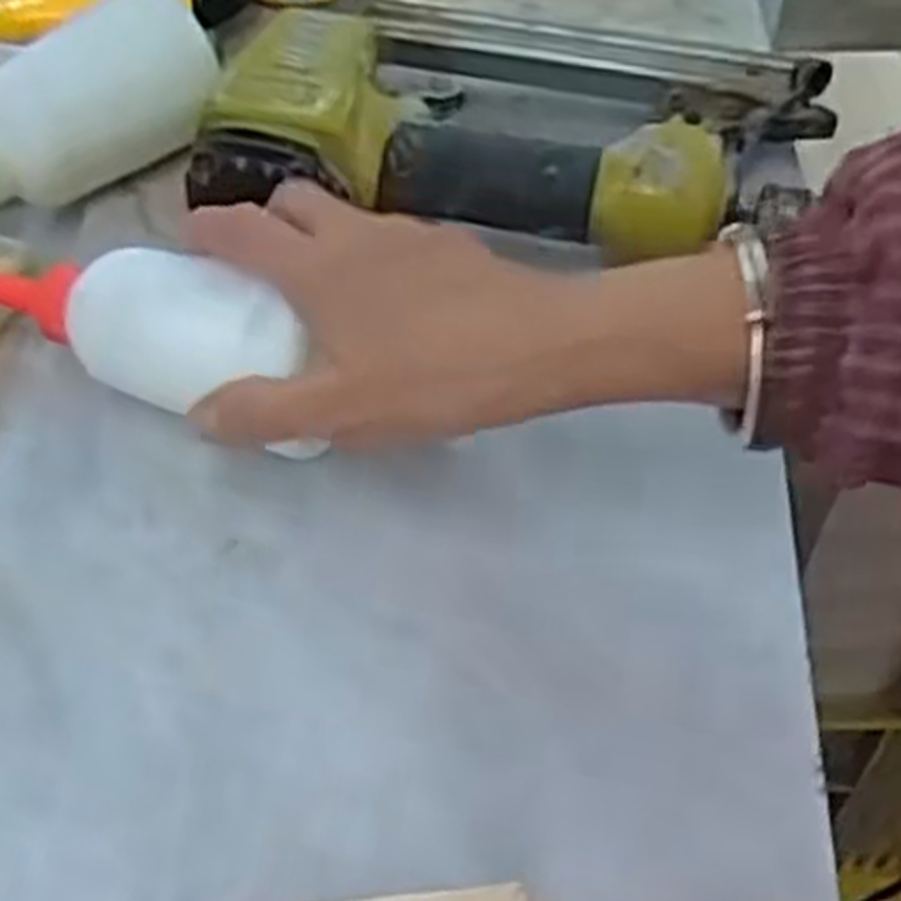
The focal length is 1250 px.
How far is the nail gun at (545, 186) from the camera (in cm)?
49.7
